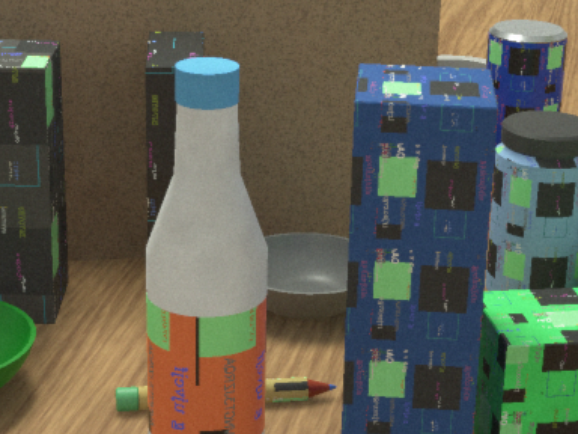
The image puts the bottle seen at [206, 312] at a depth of 69.8 centimeters.
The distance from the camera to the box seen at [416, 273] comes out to 73.0 centimeters.
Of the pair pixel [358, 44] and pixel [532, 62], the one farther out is pixel [532, 62].
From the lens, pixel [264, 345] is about 72.9 centimeters away.
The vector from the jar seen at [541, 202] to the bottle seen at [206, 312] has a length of 33.0 centimeters.
